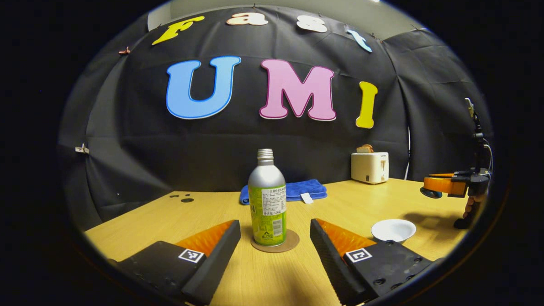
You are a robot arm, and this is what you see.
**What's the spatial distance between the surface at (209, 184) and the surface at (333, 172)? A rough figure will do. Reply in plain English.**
The segment joining the surface at (209, 184) and the surface at (333, 172) has a length of 611 mm.

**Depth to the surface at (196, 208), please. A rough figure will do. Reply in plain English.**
The scene depth at the surface at (196, 208) is 427 mm.

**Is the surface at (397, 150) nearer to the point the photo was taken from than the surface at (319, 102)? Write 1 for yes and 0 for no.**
0

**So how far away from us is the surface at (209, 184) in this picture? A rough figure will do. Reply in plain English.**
Relative to the camera, the surface at (209, 184) sits at a depth of 599 mm.

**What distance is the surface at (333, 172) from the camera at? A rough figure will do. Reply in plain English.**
From the lens, the surface at (333, 172) is about 707 mm away.

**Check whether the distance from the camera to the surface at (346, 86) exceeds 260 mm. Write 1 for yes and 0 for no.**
1

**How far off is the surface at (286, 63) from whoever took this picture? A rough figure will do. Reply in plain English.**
From the viewpoint of this photo, the surface at (286, 63) is 543 mm away.

